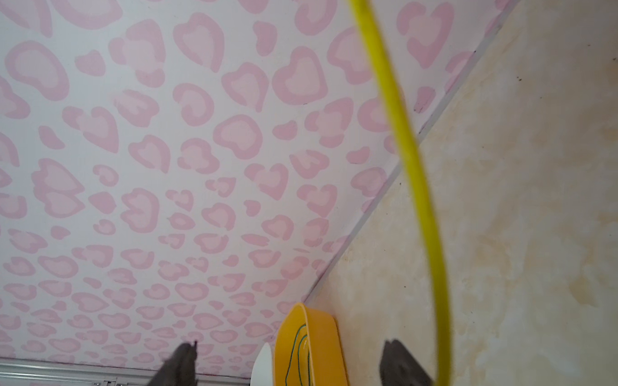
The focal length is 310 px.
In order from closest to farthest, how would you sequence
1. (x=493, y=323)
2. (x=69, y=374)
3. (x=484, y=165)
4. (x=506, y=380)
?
(x=506, y=380), (x=493, y=323), (x=484, y=165), (x=69, y=374)

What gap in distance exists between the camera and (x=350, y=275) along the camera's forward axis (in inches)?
21.26

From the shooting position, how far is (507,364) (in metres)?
0.28

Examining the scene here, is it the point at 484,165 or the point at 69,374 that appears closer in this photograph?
the point at 484,165

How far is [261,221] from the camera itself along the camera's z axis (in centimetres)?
56.0

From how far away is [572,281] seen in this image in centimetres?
25.2

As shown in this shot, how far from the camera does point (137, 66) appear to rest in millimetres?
371

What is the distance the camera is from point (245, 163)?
1.570 ft

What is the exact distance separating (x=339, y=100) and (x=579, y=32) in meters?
0.24

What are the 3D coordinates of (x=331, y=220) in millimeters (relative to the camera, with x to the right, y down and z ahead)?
(40, 48, 576)

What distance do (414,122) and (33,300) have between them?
84.4 centimetres

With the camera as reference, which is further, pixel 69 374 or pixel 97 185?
pixel 69 374

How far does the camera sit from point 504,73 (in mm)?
346

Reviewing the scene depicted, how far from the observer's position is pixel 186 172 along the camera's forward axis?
1.563 ft

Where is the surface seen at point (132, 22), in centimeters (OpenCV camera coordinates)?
(-20.8, -18.8, 34.0)

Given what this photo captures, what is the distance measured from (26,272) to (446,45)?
84.1 centimetres

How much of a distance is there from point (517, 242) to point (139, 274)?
64.4 cm
